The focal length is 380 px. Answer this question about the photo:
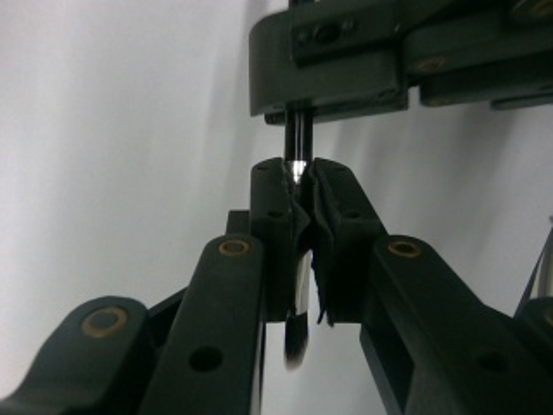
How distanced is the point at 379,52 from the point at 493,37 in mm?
20

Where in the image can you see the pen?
[298, 293]

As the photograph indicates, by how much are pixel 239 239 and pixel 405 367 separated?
4.1 centimetres

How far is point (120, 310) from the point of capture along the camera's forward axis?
61 millimetres

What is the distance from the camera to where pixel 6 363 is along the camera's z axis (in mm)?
172

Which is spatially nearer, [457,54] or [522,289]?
[457,54]

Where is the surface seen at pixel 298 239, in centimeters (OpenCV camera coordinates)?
(0.5, 0.8, 8.9)

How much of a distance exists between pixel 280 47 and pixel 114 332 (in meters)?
0.064

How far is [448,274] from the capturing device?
7.0 centimetres

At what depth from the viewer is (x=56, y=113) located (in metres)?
0.146

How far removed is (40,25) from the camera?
13.9 cm

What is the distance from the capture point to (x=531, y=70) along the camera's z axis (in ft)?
0.265

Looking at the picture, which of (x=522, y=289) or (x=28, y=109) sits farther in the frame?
(x=522, y=289)

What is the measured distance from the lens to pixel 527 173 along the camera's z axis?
0.513 ft

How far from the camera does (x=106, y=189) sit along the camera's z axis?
15.4 centimetres

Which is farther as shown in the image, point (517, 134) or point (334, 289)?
point (517, 134)

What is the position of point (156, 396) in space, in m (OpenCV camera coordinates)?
(-0.015, 0.024, 0.047)

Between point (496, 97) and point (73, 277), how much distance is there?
17.0 centimetres
